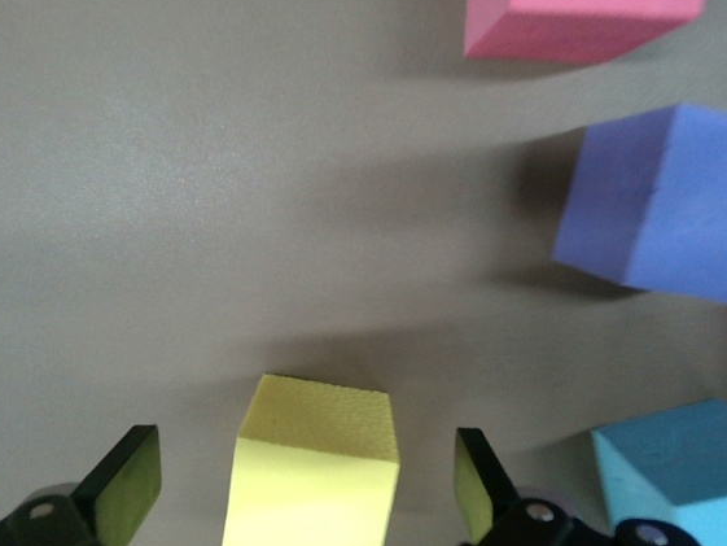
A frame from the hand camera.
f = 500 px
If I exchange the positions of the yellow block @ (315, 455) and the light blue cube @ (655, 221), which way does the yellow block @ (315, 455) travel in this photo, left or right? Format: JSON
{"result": "right"}
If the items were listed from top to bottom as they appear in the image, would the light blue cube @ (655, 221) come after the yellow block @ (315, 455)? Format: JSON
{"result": "no"}
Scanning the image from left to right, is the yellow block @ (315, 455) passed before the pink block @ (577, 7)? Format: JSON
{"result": "yes"}
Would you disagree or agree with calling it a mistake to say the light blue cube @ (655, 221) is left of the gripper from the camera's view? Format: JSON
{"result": "agree"}
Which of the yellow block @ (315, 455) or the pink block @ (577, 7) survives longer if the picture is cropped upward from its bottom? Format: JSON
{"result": "the pink block"}
